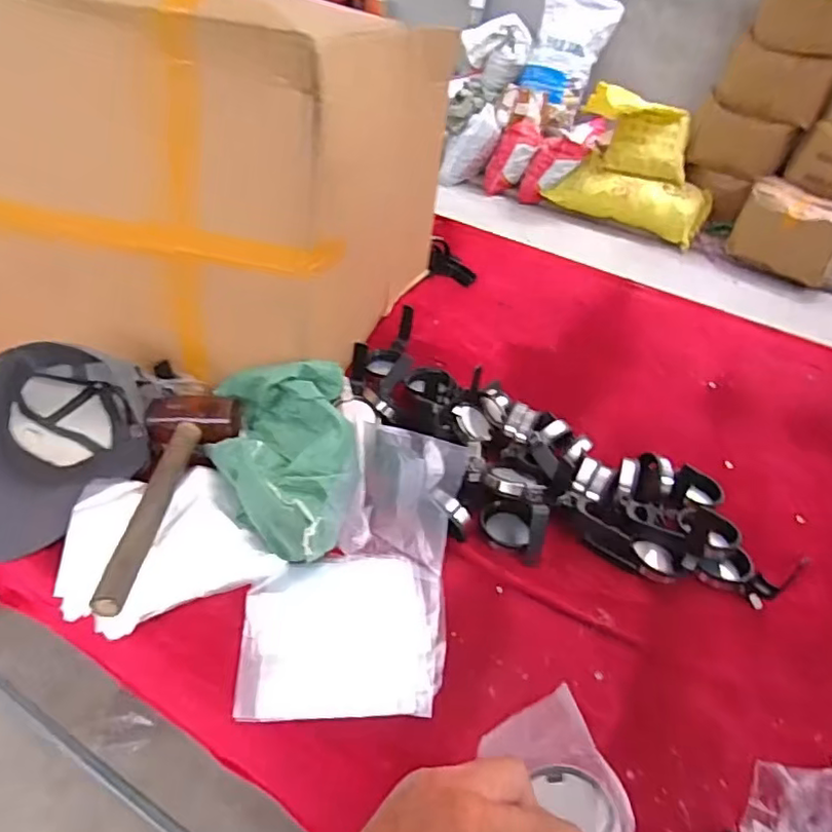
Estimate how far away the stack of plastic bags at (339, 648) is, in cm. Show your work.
Endpoints: (240, 641), (444, 641)
Real span ≈ 19.4 cm
Apparent span = 444 - 240 = 204 px
Focal length ≈ 620 px
Distance = focal length * real span / apparent span = 620 * 19.4 / 204 = 59.0 cm
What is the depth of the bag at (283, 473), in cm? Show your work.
Endpoints: (293, 361), (292, 563)
Real span ≈ 21.4 cm
Apparent span = sqrt((293 - 292)^2 + (563 - 361)^2) = 202 px
Distance = focal length * real span / apparent span = 620 * 21.4 / 202 = 65.7 cm
